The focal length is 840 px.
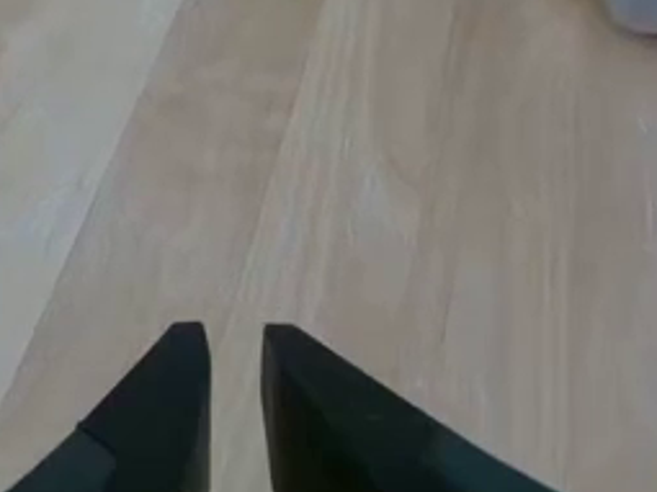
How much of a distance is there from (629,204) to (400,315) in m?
0.093

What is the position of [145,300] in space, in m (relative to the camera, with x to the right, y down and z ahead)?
(-0.049, 0.015, 0.221)

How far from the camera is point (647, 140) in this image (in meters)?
0.304

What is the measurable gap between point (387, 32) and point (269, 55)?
0.046m

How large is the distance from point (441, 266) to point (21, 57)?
0.475 feet

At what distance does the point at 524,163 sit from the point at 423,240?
0.165 ft

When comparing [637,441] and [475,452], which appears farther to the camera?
[637,441]

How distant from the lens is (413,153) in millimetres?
273

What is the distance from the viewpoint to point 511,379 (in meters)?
0.240

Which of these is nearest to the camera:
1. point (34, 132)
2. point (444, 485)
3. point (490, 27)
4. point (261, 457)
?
point (444, 485)

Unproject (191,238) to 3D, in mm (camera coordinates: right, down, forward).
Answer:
(-39, -2, 235)

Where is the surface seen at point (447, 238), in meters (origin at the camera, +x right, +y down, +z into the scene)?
(0.034, -0.003, 0.259)

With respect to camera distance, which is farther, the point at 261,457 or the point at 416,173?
the point at 416,173

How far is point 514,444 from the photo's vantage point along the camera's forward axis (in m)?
0.229

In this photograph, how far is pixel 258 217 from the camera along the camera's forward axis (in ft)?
0.803

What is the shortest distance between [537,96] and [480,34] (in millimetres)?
31

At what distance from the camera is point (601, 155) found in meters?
0.295

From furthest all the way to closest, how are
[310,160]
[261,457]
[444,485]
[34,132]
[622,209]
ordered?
[622,209], [310,160], [34,132], [261,457], [444,485]

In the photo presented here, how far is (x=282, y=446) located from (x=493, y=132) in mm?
208

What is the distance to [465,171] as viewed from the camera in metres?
0.275

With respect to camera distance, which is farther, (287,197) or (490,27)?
(490,27)

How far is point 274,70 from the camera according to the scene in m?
0.278

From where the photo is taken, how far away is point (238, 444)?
0.681 ft
